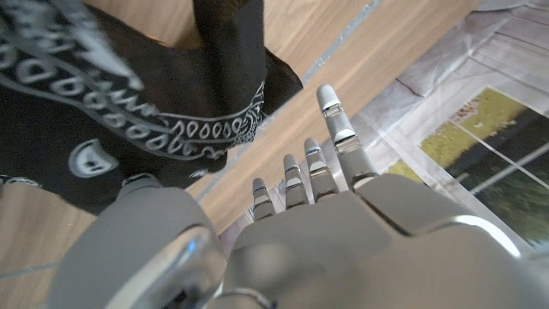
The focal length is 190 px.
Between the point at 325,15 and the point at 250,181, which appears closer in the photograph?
the point at 325,15

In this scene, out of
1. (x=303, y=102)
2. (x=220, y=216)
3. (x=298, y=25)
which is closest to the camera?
(x=298, y=25)

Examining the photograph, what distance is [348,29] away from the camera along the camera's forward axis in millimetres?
280

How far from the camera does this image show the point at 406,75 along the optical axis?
0.458 m

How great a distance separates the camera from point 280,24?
22.3cm

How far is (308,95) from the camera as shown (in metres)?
0.352

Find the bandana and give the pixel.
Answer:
(112,112)

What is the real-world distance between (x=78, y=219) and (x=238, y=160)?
0.271 metres

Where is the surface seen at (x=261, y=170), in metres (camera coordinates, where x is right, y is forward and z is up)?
(-0.024, 0.494, -0.026)

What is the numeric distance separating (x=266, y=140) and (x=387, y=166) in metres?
0.305

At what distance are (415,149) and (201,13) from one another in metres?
0.485

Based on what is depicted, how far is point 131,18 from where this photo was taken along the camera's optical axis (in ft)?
0.515

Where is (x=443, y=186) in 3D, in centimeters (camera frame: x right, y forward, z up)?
(35.8, 39.6, -5.2)

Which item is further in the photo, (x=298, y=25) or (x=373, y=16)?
(x=373, y=16)

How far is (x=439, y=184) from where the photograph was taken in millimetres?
401

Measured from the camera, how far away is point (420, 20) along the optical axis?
1.132 feet

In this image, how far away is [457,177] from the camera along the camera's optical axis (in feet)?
1.253

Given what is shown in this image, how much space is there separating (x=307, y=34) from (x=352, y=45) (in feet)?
0.338
